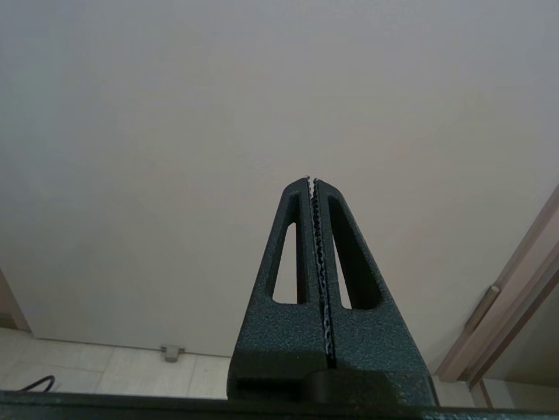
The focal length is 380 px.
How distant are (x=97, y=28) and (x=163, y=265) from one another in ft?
1.27

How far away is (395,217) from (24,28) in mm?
553

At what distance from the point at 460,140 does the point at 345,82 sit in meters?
0.17

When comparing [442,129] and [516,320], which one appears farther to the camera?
[516,320]

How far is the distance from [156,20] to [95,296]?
53.9 centimetres

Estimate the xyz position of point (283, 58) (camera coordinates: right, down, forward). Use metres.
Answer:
(0.005, -0.180, 0.448)

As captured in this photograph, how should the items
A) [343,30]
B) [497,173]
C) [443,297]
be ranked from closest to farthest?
[343,30], [497,173], [443,297]

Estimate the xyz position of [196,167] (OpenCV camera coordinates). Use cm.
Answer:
(-12.1, -6.1, 54.5)

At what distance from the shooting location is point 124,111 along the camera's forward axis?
0.50 metres

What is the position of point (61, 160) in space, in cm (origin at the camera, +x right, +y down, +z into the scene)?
(-32.7, -7.4, 55.4)

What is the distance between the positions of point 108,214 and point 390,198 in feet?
1.46

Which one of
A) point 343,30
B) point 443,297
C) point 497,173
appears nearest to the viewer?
point 343,30

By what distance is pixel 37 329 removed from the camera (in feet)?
2.69

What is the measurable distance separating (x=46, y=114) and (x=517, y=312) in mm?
823

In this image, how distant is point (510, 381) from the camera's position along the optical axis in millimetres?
792

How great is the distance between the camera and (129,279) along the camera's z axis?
69.7 cm

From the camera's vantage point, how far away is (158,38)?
0.44 m

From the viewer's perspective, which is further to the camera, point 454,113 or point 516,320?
point 516,320

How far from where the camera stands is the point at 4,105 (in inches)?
20.02

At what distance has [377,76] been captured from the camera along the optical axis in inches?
17.83

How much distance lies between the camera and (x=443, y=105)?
0.47 meters

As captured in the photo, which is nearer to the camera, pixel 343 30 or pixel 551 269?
pixel 343 30

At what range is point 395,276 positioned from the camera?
2.130 feet
